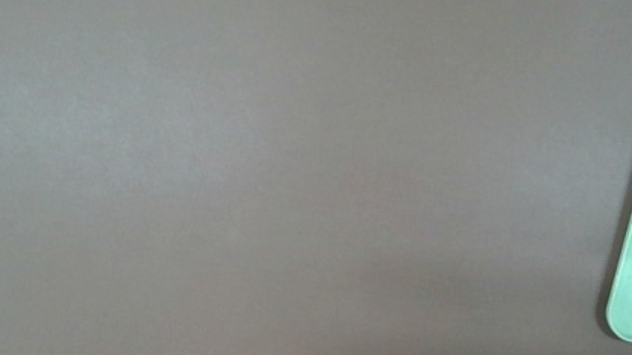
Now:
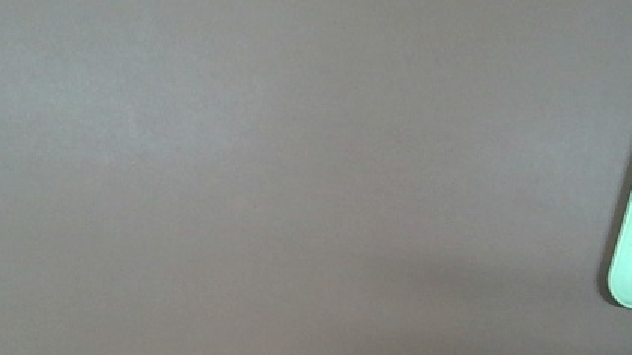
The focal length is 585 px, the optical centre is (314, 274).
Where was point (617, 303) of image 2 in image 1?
[616, 335]
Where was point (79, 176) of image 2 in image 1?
[71, 207]
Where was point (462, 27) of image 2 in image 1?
[458, 59]
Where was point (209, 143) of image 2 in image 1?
[203, 174]
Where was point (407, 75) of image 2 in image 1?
[402, 107]
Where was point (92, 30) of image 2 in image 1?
[86, 61]
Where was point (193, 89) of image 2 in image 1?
[187, 120]
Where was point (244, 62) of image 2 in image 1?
[239, 93]
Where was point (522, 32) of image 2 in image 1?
[518, 64]
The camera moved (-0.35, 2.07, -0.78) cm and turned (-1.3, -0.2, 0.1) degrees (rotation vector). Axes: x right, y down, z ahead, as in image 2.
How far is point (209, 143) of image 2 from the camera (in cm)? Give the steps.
In image 1: (203, 174)
Lens distortion: small
With the camera's turn undone = (203, 174) rotated by (1.3, 0.2, -0.1) degrees = (204, 161)
Shift in y = 161 - 143 = 18 px
Pixels from centre = 161 - 274 = -113 px
Depth = (focal length × move down - pixels from centre × move ahead) / shift = (585 × 2.07 - (-113) × (-0.78)) / 18 = (1210.95 - 88.14) / 18 = 1122.81 / 18 = 62.4 cm
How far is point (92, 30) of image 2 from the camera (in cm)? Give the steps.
In image 1: (86, 61)
Lens distortion: small
With the camera's turn undone = (86, 61) rotated by (1.3, 0.2, -0.1) degrees = (86, 47)
Shift in y = 47 - 30 = 17 px
Pixels from centre = 47 - 274 = -227 px
Depth = (focal length × move down - pixels from centre × move ahead) / shift = (585 × 2.07 - (-227) × (-0.78)) / 17 = (1210.95 - 177.06) / 17 = 1033.89 / 17 = 60.8 cm
